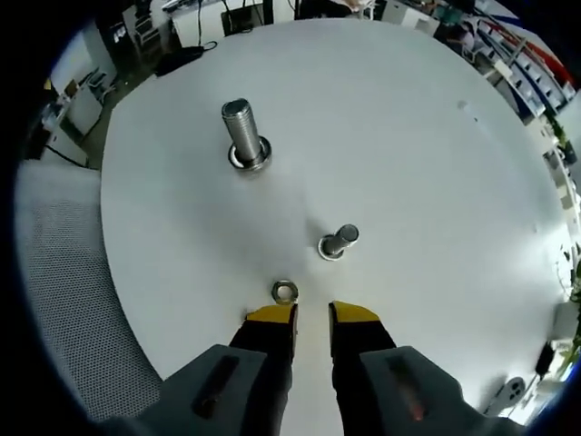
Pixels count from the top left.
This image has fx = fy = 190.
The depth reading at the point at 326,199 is 15 cm.
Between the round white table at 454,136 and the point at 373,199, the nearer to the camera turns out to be the point at 373,199.
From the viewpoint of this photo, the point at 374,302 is 13 cm away.
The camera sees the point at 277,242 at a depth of 14 cm.
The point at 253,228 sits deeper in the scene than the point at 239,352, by 9 cm.
